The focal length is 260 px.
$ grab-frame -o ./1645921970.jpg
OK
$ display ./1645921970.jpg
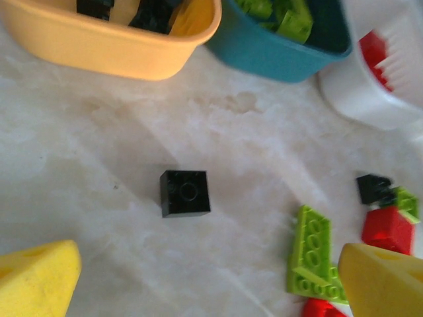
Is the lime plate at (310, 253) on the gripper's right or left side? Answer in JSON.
{"value": "right"}
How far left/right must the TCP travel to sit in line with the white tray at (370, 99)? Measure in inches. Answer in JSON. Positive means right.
{"right_in": 7.1}
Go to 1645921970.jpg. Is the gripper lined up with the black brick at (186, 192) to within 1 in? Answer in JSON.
{"value": false}
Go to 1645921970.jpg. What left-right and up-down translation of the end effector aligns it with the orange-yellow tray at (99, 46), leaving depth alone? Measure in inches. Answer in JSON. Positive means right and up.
{"right_in": -2.9, "up_in": 2.6}
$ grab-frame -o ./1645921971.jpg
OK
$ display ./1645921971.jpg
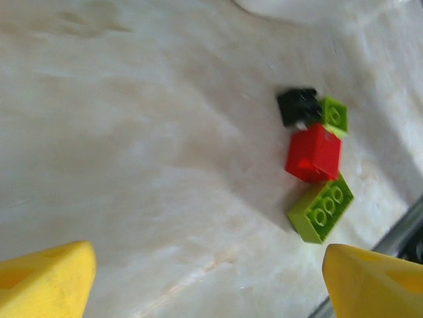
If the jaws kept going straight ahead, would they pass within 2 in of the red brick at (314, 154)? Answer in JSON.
{"value": false}
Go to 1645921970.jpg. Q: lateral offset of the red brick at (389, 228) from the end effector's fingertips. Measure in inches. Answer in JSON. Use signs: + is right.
{"right_in": 7.1}
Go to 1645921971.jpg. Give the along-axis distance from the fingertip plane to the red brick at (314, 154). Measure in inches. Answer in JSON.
{"value_in": 5.0}
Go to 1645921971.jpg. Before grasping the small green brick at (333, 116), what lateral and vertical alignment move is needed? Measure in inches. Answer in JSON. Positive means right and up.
{"right_in": 4.8, "up_in": 0.0}
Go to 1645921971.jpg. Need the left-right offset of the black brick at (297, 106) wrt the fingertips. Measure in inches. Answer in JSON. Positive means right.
{"right_in": 3.1}
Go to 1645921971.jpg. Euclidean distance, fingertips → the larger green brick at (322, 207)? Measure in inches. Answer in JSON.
{"value_in": 6.3}
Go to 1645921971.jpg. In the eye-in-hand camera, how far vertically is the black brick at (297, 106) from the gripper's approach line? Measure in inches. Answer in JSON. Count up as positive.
{"up_in": 0.6}
